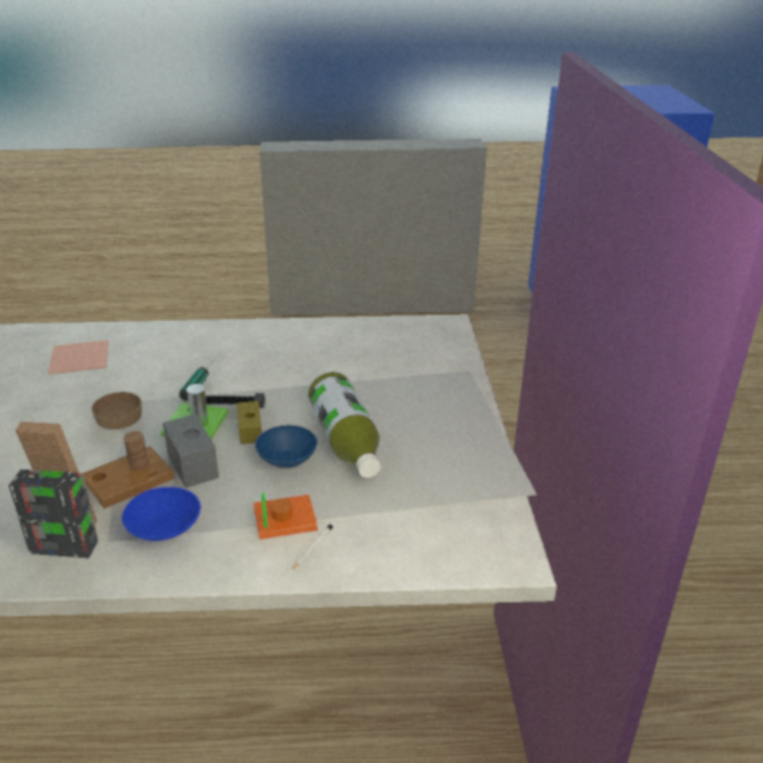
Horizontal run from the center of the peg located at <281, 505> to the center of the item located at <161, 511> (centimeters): 15.2 cm
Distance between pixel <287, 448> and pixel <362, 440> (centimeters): 13.1 cm
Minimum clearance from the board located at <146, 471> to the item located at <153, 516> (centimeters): 3.4 cm
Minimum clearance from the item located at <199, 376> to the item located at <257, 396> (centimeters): 2.6 cm
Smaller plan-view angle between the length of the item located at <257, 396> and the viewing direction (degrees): 90°
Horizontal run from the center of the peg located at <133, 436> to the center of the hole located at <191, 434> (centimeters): 7.7 cm
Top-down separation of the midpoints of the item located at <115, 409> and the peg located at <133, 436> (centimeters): 15.5 cm
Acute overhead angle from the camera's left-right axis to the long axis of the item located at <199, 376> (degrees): 77°
